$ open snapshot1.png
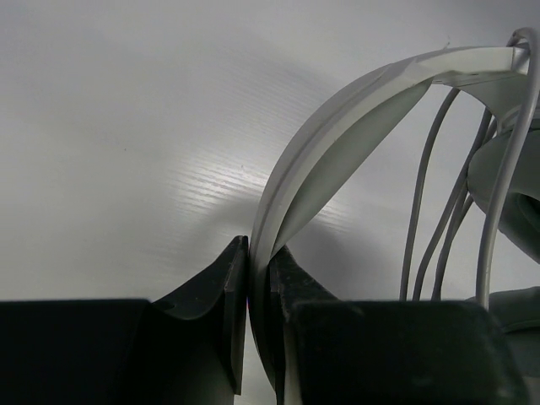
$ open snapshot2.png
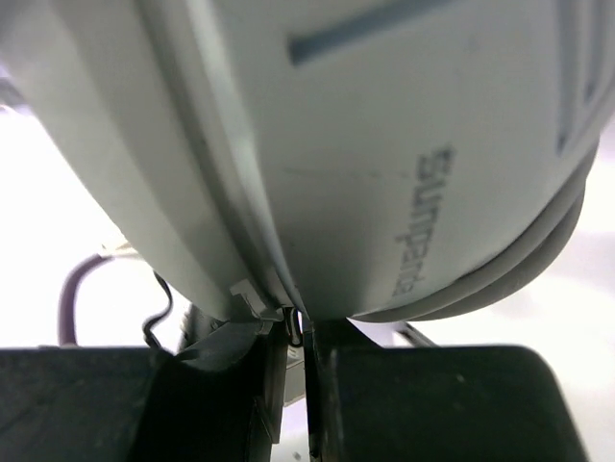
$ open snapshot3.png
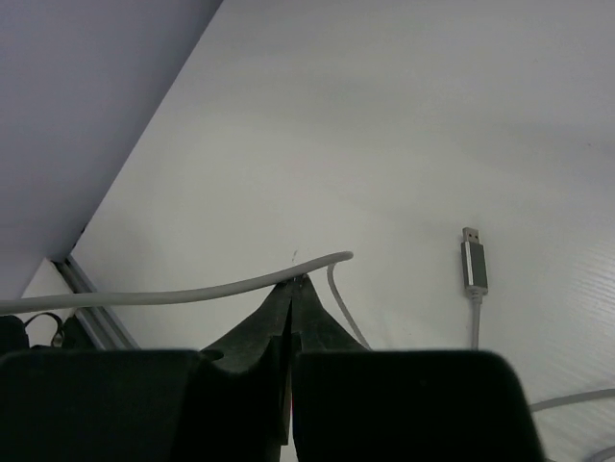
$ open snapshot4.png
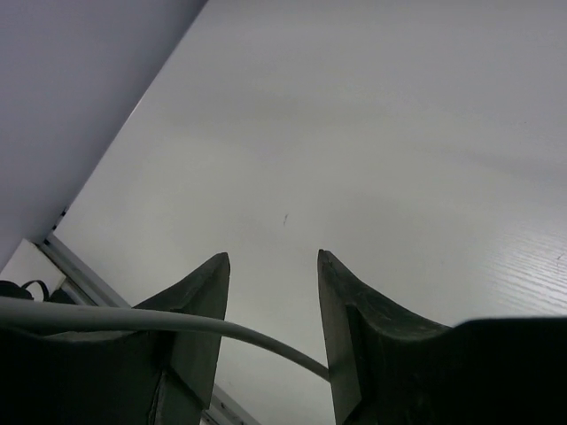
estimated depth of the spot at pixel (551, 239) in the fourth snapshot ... 10.7 inches.
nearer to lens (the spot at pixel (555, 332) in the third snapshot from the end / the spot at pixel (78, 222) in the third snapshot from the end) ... The spot at pixel (555, 332) in the third snapshot from the end.
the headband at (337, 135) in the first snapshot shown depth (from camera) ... 3.8 inches.
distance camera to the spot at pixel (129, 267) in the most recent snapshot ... 19.1 inches.
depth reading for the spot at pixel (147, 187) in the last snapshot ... 21.3 inches.
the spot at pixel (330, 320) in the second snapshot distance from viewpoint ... 3.9 inches.
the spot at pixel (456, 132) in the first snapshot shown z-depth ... 14.2 inches.
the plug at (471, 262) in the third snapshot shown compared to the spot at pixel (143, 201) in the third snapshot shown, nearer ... The plug at (471, 262) in the third snapshot shown.
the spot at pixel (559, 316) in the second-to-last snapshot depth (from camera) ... 9.3 inches.
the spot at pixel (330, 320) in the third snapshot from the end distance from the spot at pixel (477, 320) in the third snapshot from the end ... 11.4 inches.
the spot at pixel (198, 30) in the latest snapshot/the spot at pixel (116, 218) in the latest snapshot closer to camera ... The spot at pixel (116, 218) in the latest snapshot.
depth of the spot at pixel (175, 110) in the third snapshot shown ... 24.1 inches.
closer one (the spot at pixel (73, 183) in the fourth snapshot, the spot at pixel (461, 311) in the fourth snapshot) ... The spot at pixel (461, 311) in the fourth snapshot.
